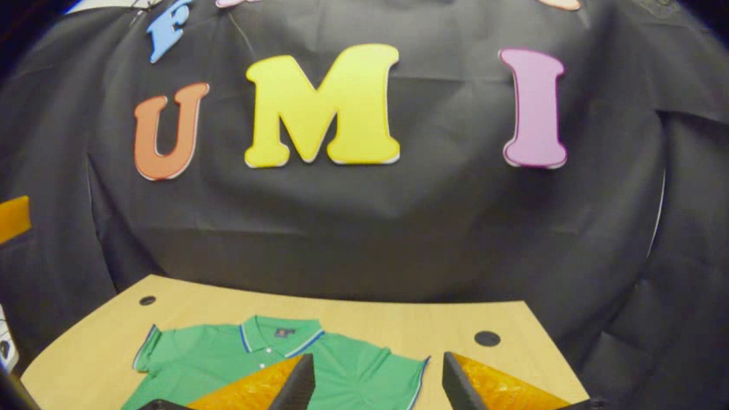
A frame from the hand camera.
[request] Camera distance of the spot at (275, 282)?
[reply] It's about 663 mm away.
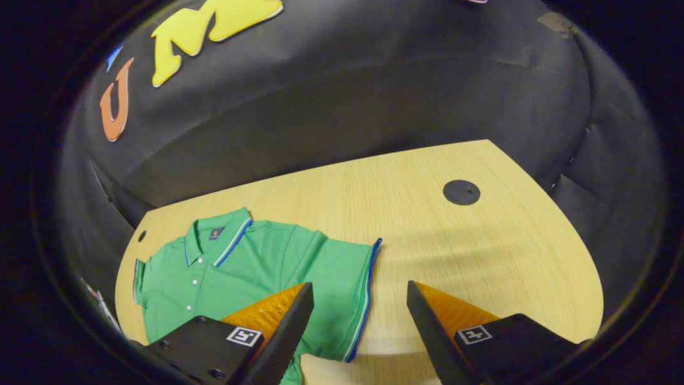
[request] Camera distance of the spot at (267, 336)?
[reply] It's about 68 mm away.
